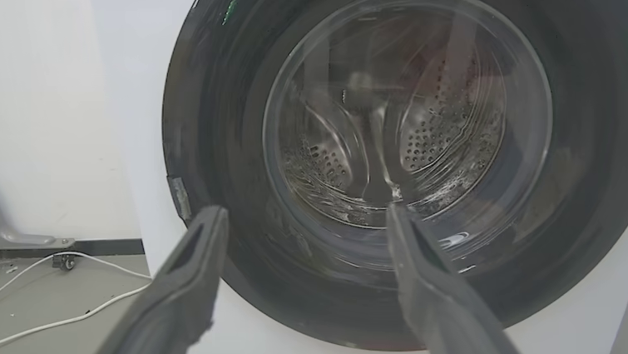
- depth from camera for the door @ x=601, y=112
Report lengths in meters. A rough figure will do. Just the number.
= 0.39
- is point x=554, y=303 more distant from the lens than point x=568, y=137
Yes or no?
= Yes.
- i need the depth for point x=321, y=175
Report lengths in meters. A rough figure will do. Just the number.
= 0.50
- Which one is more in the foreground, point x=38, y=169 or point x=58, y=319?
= point x=58, y=319
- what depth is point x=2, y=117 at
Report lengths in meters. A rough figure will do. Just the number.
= 1.02
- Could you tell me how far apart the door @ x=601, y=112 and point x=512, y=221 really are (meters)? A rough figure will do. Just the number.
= 0.14
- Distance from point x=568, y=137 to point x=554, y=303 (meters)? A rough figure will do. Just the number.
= 0.23
